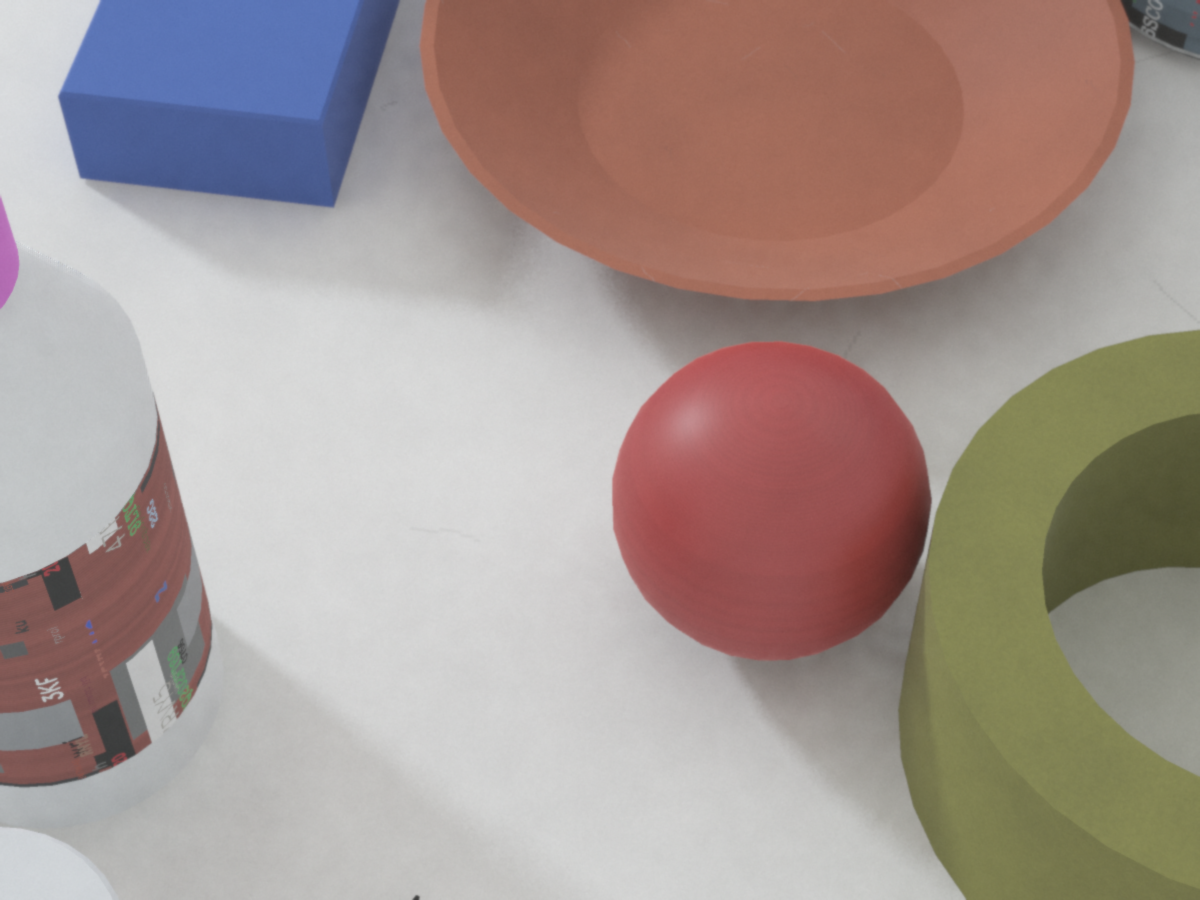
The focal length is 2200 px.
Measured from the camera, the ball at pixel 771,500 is 0.364 m away.
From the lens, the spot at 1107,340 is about 0.452 m away.
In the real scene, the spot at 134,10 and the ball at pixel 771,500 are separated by 0.199 m, point to point.
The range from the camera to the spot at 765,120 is 0.485 m.
